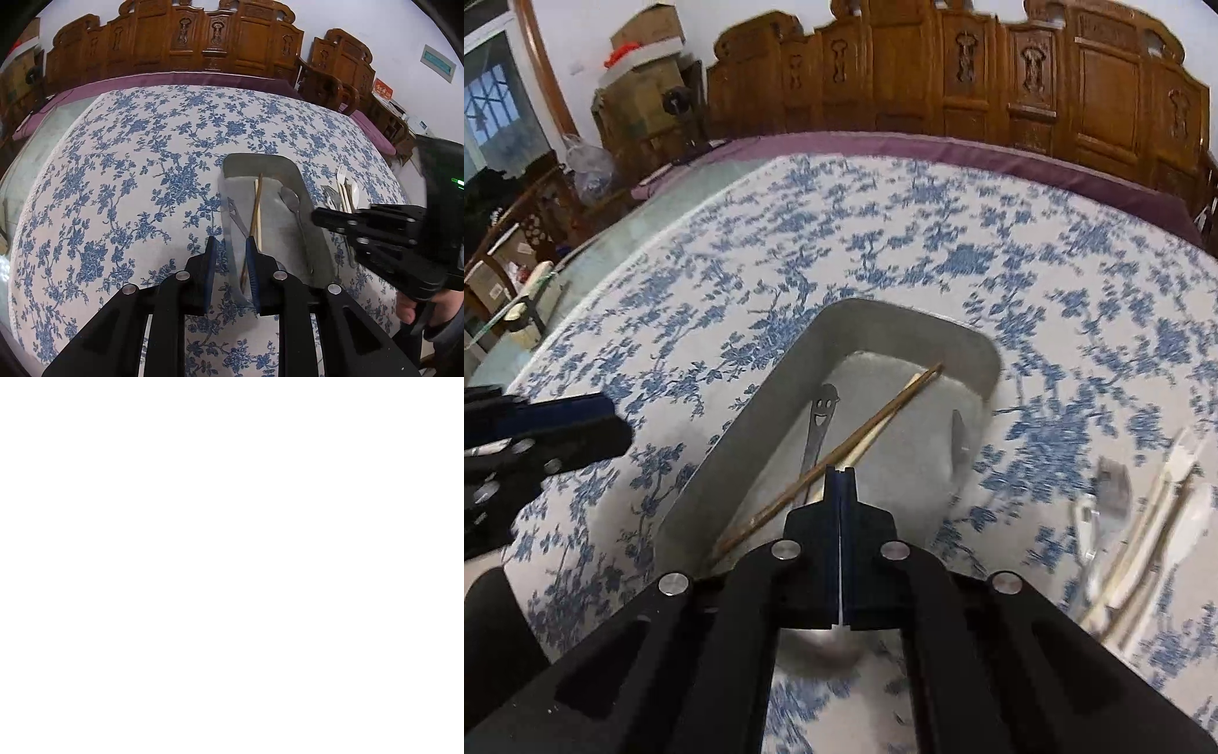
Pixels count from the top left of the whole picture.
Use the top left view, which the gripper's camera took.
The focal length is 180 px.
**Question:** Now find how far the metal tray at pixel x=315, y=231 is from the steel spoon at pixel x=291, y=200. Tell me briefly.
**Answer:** Best guess: 7.6 cm.

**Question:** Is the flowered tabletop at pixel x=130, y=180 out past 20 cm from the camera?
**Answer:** yes

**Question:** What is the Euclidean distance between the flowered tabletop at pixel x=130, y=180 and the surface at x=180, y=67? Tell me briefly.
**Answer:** Best guess: 106.4 cm.

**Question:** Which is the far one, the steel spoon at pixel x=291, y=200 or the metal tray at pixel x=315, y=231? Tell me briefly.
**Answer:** The steel spoon, I'd say.

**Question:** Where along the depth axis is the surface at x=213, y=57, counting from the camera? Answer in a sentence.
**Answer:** It's roughly 90.3 cm from the lens.

